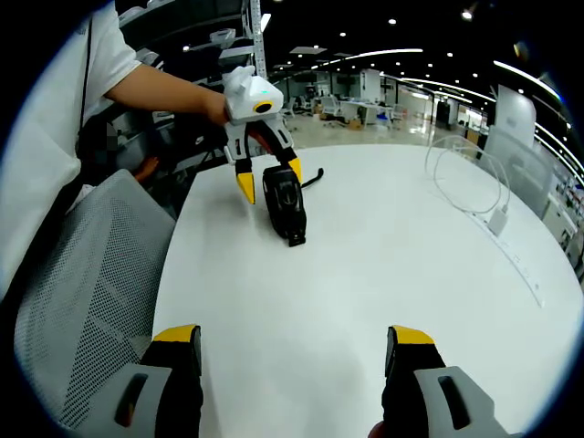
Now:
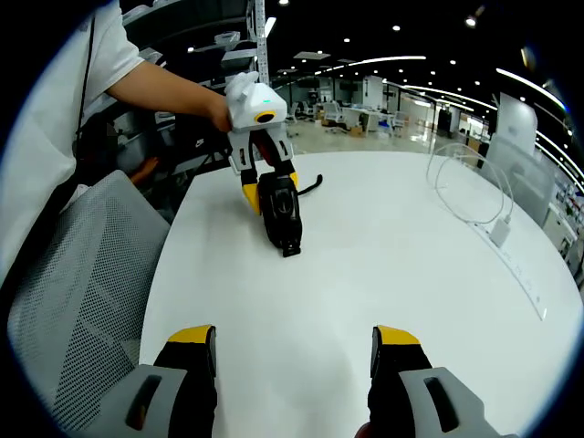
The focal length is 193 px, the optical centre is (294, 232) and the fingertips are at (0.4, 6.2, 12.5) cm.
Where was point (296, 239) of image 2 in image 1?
[301, 230]
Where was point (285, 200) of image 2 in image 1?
[289, 192]
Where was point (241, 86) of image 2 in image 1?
[239, 78]
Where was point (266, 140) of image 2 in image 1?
[265, 129]
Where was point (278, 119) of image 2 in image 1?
[276, 109]
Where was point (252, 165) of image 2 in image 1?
[247, 155]
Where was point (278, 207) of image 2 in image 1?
[283, 199]
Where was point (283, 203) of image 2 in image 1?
[287, 194]
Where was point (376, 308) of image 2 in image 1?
[379, 302]
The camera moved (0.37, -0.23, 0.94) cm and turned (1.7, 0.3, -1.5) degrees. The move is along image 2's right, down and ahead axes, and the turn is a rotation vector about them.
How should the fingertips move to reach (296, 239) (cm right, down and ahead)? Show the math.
Same point in image 1: (301, 230)
Lens distortion: small
Corrected for the turn = (301, 230) rotated by (-1.7, -0.3, 1.5) degrees = (300, 236)
Disparity in x = 300 - 296 = 4 px, too small to triangulate
Estimated depth: about 24.3 cm
Right of the camera = (x - centre x) * depth / focal length = (296 - 294) * 24.3 / 193 = 0.3 cm
Down from the camera = (y - centre y) * depth / focal length = (239 - 232) * 24.3 / 193 = 0.9 cm
Offset = (right, down, depth) - fingertips = (0.3, 0.9, 24.3) - (0.4, 6.2, 12.5) = (-0.1, -5.3, 11.8) cm
Would closing now pinch that exact spot? no
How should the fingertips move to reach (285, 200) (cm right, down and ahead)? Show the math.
Same point in image 1: (289, 192)
Lens distortion: small
Corrected for the turn = (289, 192) rotated by (-1.7, -0.3, 1.5) degrees = (289, 198)
Disparity in x = 289 - 285 = 4 px, too small to triangulate
Estimated depth: about 22.8 cm
Right of the camera = (x - centre x) * depth / focal length = (285 - 294) * 22.8 / 193 = -1.1 cm
Down from the camera = (y - centre y) * depth / focal length = (200 - 232) * 22.8 / 193 = -3.8 cm
Offset = (right, down, depth) - fingertips = (-1.1, -3.8, 22.8) - (0.4, 6.2, 12.5) = (-1.5, -10.0, 10.3) cm
Would closing now pinch that exact spot? no
